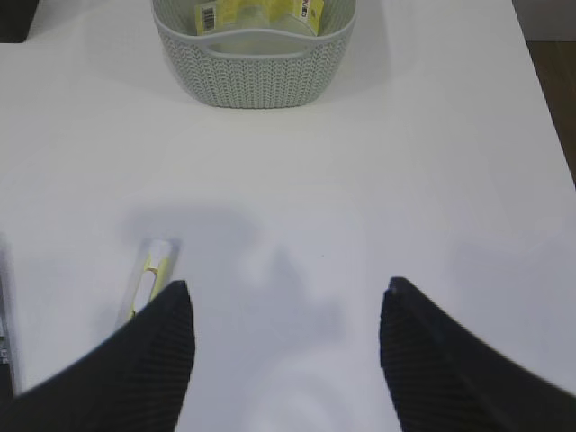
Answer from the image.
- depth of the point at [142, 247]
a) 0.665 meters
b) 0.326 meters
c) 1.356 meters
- b) 0.326 meters
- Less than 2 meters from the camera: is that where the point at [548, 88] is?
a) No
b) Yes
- b) Yes
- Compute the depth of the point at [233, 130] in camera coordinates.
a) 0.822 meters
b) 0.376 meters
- b) 0.376 meters
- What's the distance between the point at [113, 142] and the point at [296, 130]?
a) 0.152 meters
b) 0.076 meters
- a) 0.152 meters
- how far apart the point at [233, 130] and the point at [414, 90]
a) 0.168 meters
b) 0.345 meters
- a) 0.168 meters
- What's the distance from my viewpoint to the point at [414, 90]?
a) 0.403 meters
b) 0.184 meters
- a) 0.403 meters
